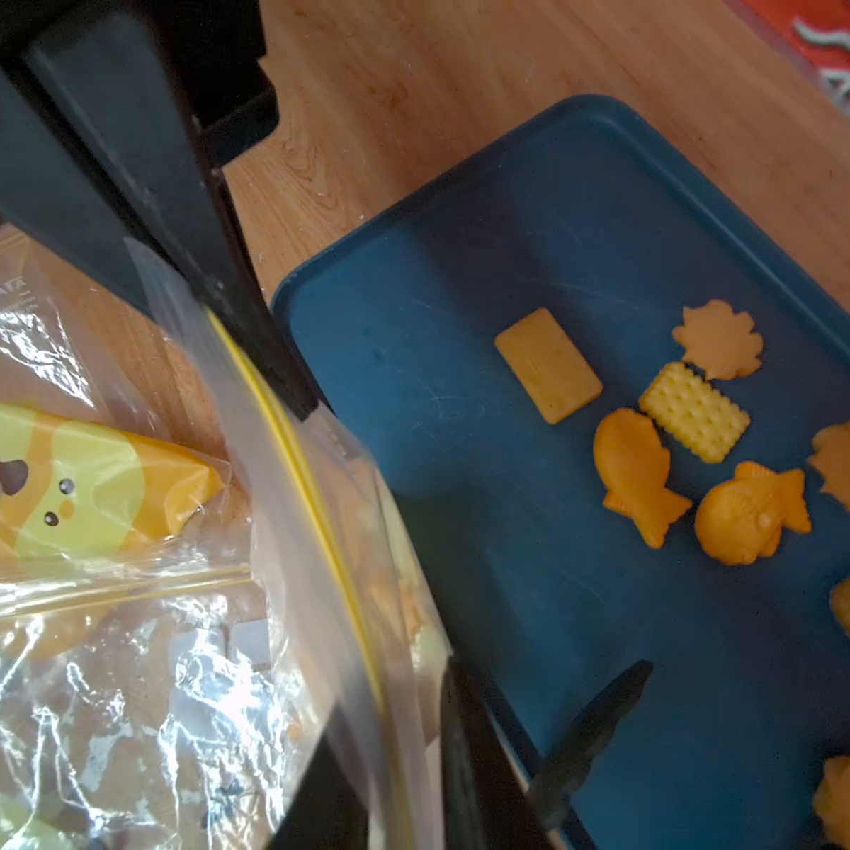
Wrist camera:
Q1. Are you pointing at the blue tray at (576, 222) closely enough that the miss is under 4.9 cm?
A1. no

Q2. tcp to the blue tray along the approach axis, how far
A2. 25.4 cm

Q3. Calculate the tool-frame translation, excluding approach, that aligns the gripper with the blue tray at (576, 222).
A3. 10.2 cm right and 5.5 cm up

